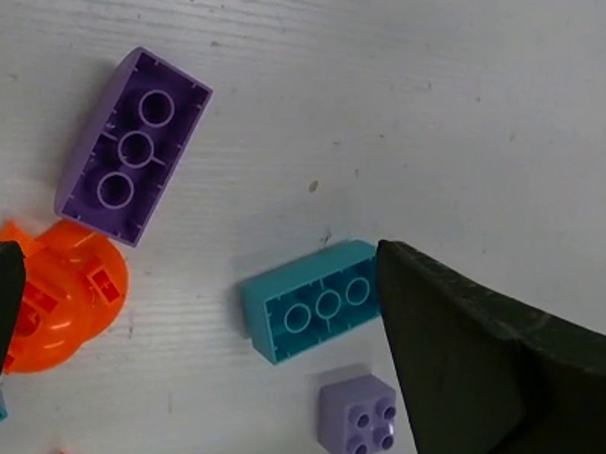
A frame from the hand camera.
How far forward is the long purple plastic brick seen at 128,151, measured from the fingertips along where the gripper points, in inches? 2.5
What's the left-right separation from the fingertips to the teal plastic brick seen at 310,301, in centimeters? right: 4.5
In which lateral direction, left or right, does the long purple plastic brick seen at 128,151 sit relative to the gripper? left
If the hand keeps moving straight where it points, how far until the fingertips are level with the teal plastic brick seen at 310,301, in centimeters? 4.2
